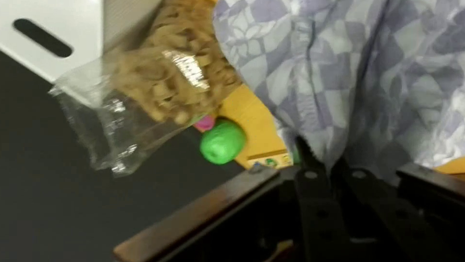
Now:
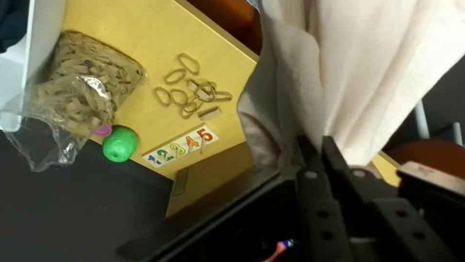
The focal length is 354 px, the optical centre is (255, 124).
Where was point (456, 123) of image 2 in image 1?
out of view
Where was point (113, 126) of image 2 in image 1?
[218, 118]
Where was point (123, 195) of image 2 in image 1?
hidden
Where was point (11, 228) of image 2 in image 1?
[85, 213]
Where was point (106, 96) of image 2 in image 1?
[202, 86]
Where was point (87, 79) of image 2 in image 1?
[179, 57]
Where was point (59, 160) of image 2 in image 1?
[112, 168]
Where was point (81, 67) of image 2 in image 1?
[178, 38]
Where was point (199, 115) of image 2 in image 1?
hidden
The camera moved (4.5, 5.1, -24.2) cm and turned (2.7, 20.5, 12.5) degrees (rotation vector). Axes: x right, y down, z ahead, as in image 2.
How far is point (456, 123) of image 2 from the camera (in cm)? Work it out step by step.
Same point in image 1: out of view, so can't triangulate
Depth by eye ≈ 179.8 cm
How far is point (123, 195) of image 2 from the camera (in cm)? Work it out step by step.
Same point in image 1: hidden, so can't triangulate
Depth by eye ≈ 88.1 cm
